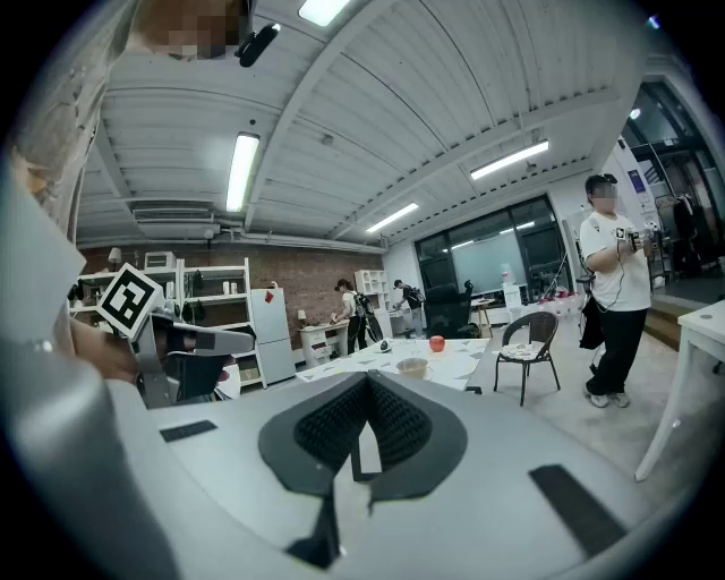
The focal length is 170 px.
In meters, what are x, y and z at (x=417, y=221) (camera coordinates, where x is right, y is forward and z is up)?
(1.326, 4.276, 1.774)

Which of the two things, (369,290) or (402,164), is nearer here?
(402,164)

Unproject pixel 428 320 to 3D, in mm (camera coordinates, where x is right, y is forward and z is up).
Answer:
(658, 1762, -341)

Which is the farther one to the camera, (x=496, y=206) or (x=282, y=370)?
(x=496, y=206)

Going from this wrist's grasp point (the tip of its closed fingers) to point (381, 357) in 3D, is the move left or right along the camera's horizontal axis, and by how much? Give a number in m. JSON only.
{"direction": "right", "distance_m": 0.081}

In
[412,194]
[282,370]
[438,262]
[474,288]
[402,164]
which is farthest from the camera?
[438,262]

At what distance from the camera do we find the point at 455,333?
1517 millimetres

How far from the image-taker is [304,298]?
3535mm

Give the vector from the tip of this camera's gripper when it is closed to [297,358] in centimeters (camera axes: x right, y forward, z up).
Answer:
(-140.6, 306.9, -136.7)

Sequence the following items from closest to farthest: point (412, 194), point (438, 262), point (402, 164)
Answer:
1. point (402, 164)
2. point (412, 194)
3. point (438, 262)

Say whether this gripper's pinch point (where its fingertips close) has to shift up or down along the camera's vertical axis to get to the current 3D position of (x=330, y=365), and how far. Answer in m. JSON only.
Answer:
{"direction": "down", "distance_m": 0.368}

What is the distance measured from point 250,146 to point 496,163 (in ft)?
9.387

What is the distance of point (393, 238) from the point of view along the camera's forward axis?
5027 mm

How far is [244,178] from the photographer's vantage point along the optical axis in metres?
1.419

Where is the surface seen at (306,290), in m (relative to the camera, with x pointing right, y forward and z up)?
(-1.324, 3.598, -0.049)

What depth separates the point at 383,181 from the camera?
256.1 cm

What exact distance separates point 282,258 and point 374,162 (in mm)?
2565

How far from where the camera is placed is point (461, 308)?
1.514m

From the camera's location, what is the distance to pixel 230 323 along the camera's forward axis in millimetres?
2487

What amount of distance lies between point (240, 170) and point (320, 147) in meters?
0.970

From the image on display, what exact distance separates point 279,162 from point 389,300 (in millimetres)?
4163

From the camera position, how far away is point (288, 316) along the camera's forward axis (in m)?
3.236

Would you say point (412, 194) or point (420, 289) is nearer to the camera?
point (412, 194)

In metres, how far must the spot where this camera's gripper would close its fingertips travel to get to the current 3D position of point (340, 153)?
2.535

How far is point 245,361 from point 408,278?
168.72 inches

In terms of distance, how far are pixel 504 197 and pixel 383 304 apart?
13.036ft

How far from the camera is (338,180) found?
2.386 metres
